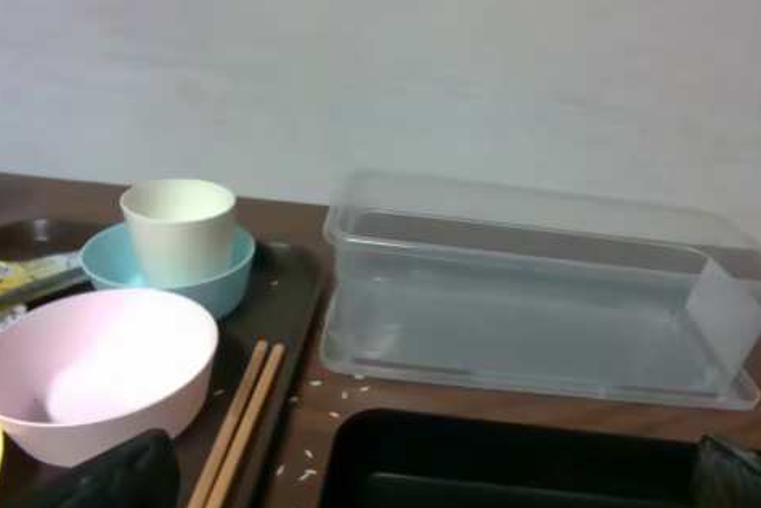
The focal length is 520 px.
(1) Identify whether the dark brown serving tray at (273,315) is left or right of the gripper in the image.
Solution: Left
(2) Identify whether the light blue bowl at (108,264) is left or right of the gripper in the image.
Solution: Left
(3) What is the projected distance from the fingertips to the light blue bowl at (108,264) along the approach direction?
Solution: 27.9 cm
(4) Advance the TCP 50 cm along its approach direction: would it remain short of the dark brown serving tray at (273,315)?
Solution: Nope
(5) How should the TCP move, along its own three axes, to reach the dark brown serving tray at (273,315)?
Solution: Left: 12.1 cm, down: 11.8 cm and forward: 28.7 cm
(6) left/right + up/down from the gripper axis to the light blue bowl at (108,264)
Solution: Left: 23.6 cm and down: 7.2 cm
